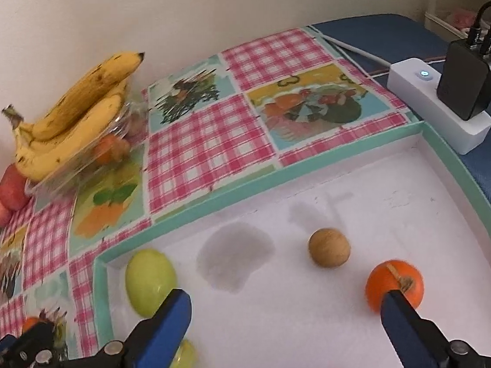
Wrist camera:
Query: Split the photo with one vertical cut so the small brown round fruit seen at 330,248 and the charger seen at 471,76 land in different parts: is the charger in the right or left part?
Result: right
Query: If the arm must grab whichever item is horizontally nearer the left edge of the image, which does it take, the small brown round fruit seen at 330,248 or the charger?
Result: the small brown round fruit
